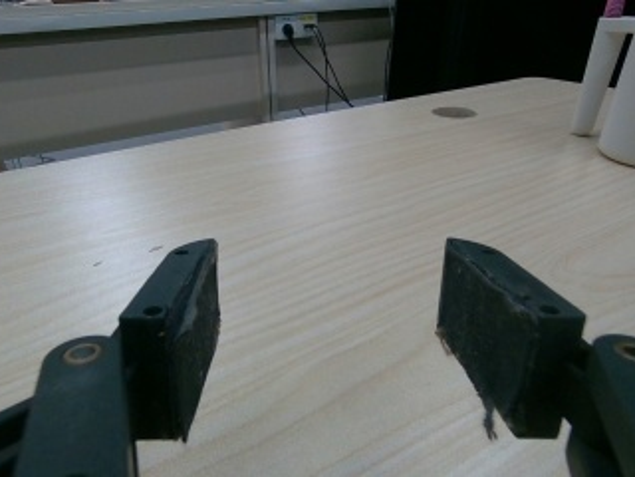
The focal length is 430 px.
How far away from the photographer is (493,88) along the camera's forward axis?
0.606 meters

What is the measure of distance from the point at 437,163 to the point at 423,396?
239 mm

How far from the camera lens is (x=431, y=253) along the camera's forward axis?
0.242 meters

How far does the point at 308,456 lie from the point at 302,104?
5.566ft

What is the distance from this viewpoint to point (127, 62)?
1.315 meters

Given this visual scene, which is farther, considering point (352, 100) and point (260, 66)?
point (352, 100)

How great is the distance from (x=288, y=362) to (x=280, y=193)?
16.0 centimetres

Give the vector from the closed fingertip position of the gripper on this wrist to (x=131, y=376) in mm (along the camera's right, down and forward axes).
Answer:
(-34, 15, -46)

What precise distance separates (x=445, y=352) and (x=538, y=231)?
0.415 ft

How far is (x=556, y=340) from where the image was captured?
0.227 ft

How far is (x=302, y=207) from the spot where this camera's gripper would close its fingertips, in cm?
18.0

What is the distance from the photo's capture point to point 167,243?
25.1 centimetres

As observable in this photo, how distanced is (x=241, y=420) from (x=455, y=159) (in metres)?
0.290

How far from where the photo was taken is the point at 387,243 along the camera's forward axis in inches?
9.85

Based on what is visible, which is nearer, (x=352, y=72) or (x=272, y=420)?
(x=272, y=420)

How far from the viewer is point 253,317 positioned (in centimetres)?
19.6

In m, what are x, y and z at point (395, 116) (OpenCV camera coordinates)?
(0.087, -0.136, 0.486)

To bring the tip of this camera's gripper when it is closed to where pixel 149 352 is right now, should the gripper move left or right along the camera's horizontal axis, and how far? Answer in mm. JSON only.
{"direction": "left", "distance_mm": 31}

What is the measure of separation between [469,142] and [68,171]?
35.6 cm

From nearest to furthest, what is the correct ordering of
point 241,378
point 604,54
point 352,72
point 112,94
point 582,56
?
point 241,378 → point 604,54 → point 582,56 → point 112,94 → point 352,72

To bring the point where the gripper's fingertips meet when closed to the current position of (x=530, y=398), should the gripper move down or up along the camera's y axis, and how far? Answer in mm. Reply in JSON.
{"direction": "down", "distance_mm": 19}

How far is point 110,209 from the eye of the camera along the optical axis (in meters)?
0.290

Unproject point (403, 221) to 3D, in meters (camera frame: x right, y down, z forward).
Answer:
(0.054, -0.011, 0.273)

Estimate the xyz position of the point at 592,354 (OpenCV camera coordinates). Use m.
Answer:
(0.040, 0.017, 0.065)

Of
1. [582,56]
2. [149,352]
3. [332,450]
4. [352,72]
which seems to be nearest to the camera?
[149,352]

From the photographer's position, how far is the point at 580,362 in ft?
0.229

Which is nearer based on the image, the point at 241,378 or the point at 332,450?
the point at 332,450
